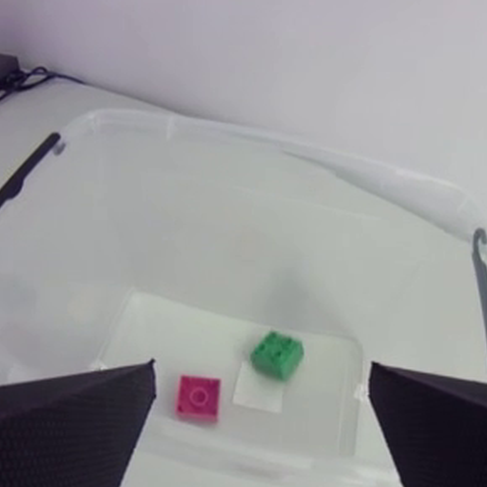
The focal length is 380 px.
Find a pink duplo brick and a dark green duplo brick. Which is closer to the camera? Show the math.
Pink duplo brick: at (198, 397), depth ≈ 28.3 cm
Dark green duplo brick: at (281, 351), depth ≈ 31.3 cm
Compare the depths: 28.3 < 31.3
Closer to the camera: pink duplo brick
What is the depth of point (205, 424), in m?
0.29
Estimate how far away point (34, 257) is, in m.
0.21
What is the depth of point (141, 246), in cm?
30.7
